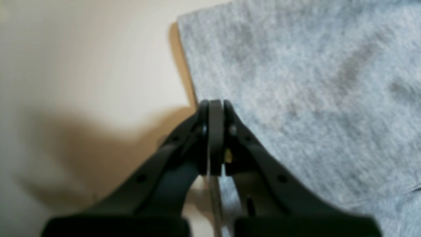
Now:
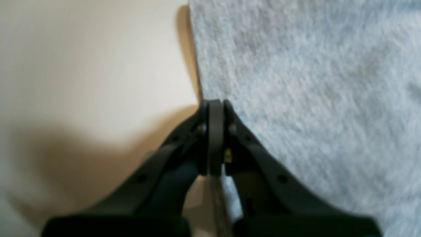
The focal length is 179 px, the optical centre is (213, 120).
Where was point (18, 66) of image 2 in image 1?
[33, 68]
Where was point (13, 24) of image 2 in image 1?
[26, 31]
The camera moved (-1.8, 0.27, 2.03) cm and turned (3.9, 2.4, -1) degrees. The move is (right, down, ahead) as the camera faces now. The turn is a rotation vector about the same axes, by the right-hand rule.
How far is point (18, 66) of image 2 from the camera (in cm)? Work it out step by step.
In image 1: (33, 68)
Lens distortion: too large to triangulate
Depth ~ 14.5 cm
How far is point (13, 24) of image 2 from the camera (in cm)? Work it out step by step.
In image 1: (26, 31)
Lens distortion: too large to triangulate
Depth ~ 14.1 cm
